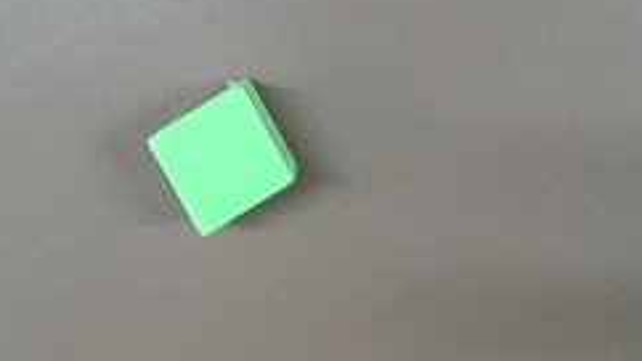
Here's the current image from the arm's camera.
- Is the green cube seen at 224,157 more than 0.11 m in width? Return a boolean.
- False
- Which side of the image should the green cube seen at 224,157 move toward to become horizontally centred?
- Right.
